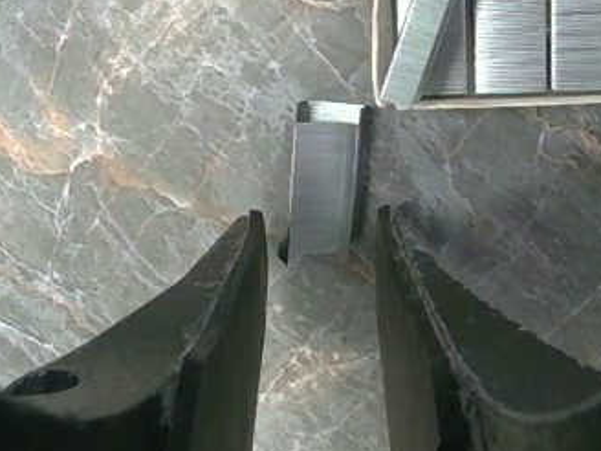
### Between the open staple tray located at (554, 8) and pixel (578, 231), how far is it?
4.2 centimeters

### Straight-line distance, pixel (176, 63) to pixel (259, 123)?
2.1 centimeters

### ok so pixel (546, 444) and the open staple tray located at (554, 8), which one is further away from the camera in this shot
the open staple tray located at (554, 8)

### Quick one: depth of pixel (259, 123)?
15.5 centimeters

